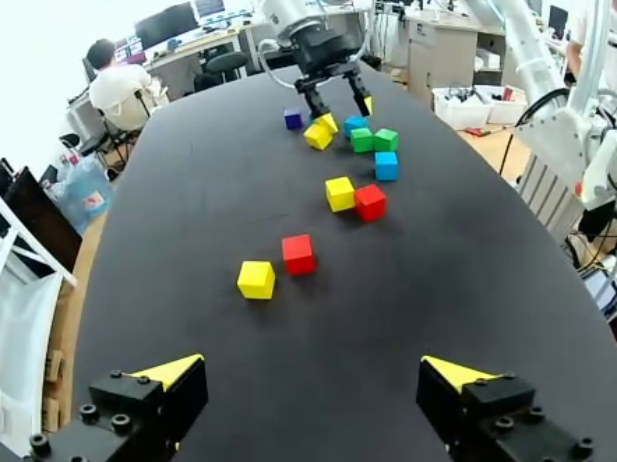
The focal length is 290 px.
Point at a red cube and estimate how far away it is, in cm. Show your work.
Position in the image: (299, 254)
Edges: (295, 236), (302, 274)
Span in the image = sqrt((302 - 295)^2 + (274 - 236)^2) = 39 px
Real span: about 4.3 cm
Depth = focal length * real span / span in the image = 290 * 4.3 / 39 = 32.0 cm
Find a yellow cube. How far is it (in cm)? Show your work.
Position in the image: (258, 275)
Edges: (238, 280), (274, 280)
Span in the image = 274 - 238 = 36 px
Real span: about 3.8 cm
Depth = focal length * real span / span in the image = 290 * 3.8 / 36 = 30.6 cm
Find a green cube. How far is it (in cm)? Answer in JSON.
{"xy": [385, 138], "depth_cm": 42.7}
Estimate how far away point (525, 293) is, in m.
0.27
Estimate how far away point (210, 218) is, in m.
0.41
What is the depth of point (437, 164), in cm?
42.3
